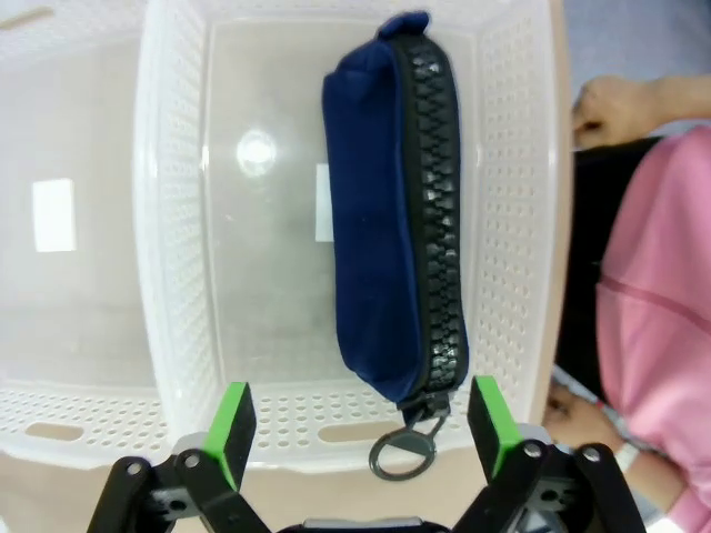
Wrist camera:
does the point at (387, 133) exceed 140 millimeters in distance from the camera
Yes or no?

Yes.

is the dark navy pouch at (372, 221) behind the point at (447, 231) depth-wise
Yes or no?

Yes.

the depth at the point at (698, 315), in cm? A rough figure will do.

25 centimeters or so.

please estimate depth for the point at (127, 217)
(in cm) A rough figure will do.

Somewhere near 24 centimeters.

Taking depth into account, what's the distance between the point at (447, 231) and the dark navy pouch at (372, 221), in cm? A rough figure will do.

Looks like 5 centimeters.

